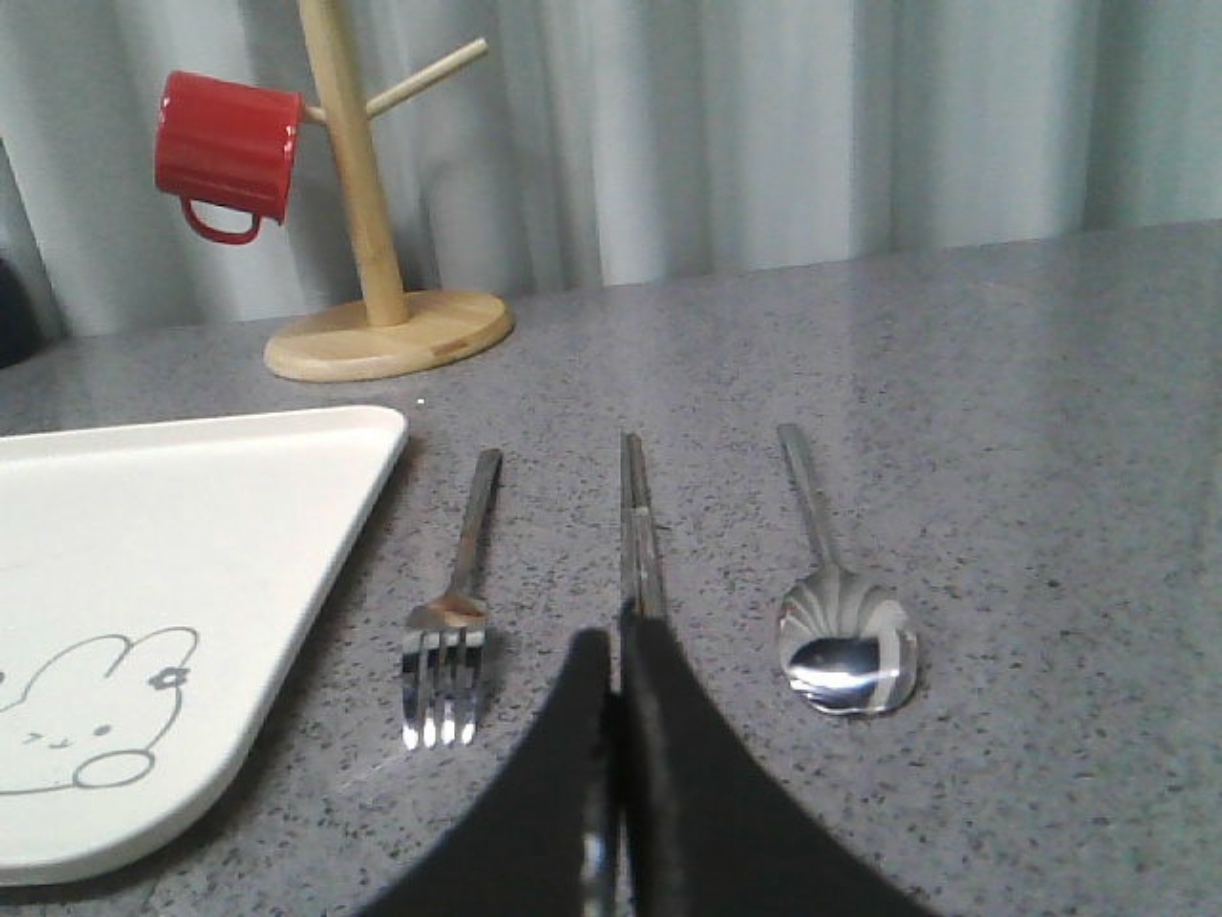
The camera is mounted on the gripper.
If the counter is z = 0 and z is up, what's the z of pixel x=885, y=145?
It's 7.0 centimeters up.

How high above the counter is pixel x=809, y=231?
It's 1.9 centimeters up.

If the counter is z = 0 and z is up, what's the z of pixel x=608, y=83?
It's 12.9 centimeters up.

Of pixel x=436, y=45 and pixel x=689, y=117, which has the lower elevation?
Pixel x=689, y=117 is lower.

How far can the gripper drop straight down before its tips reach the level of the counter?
The drop is 9.2 centimeters.

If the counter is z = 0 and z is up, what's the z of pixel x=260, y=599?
It's 0.0 centimeters up.

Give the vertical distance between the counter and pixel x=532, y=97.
It's 12.5 centimeters up.

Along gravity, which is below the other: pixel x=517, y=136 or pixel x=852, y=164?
Pixel x=852, y=164 is lower.

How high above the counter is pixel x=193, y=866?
Its height is 0.0 centimeters.

